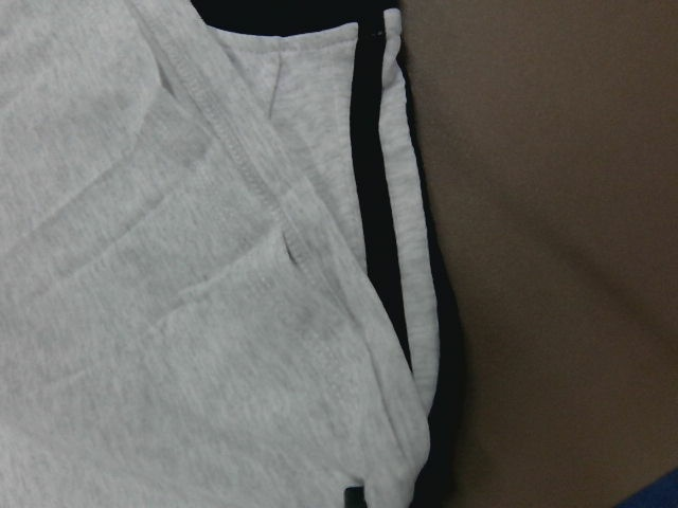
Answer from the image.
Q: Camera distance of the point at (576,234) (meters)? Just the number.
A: 0.169
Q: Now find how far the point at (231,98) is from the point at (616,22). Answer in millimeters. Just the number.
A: 146
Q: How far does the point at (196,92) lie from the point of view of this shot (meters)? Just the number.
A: 0.204
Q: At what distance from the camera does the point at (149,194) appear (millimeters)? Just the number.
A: 204
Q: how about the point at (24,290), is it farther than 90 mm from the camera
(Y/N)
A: Y
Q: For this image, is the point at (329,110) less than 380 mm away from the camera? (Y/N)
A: Y
